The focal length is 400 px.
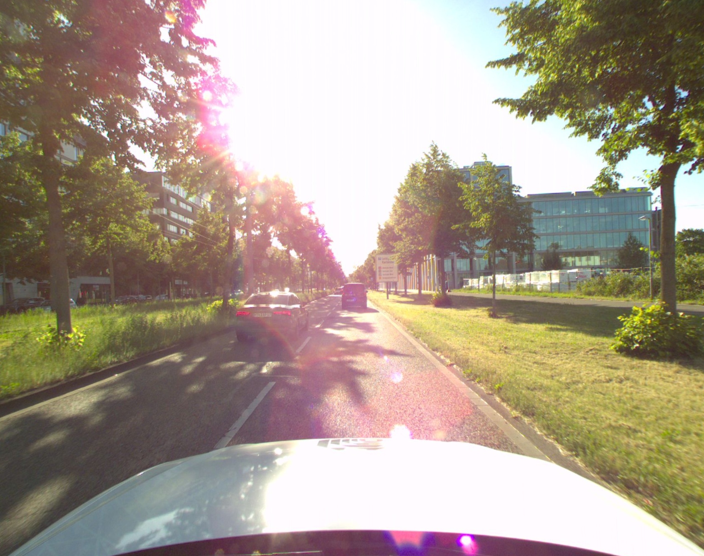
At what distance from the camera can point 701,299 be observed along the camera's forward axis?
18999 millimetres

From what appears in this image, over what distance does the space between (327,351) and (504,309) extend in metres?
14.1

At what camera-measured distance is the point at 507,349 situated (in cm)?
867

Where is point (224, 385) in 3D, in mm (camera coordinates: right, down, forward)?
(-1958, 1621, 6084)

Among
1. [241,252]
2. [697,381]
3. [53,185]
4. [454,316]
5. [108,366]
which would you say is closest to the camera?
[697,381]

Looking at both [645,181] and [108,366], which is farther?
[645,181]

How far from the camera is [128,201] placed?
88.3 ft

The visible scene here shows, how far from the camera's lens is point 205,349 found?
10.0 meters

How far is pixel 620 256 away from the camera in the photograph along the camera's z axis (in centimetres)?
5039

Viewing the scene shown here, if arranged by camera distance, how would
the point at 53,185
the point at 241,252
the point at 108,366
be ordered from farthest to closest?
the point at 241,252 > the point at 53,185 > the point at 108,366

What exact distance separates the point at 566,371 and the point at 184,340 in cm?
883

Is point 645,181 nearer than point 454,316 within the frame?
Yes

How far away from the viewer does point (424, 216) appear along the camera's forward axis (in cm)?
2826

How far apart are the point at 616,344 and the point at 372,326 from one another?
8.15 metres

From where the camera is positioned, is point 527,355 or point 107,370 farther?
point 527,355

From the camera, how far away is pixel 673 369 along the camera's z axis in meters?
6.78

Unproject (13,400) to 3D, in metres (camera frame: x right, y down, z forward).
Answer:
(-4.34, 1.56, 5.07)

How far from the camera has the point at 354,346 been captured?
10.00 meters

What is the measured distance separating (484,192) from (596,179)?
785 cm

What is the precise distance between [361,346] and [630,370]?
545cm

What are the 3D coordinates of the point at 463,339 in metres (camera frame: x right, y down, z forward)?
(2.72, 1.50, 9.99)

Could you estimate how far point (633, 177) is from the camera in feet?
27.8

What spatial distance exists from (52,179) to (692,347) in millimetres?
12695
